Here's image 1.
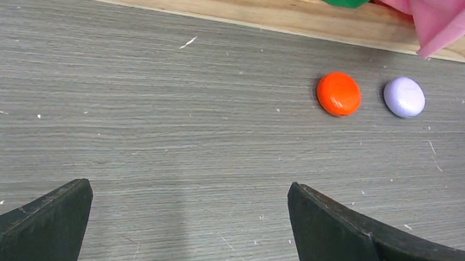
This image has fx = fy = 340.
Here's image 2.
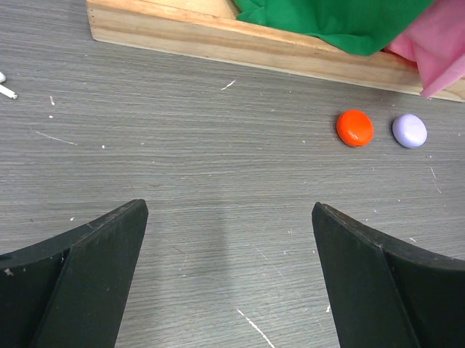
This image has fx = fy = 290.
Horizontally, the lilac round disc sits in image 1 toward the right.
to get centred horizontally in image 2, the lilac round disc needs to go left.
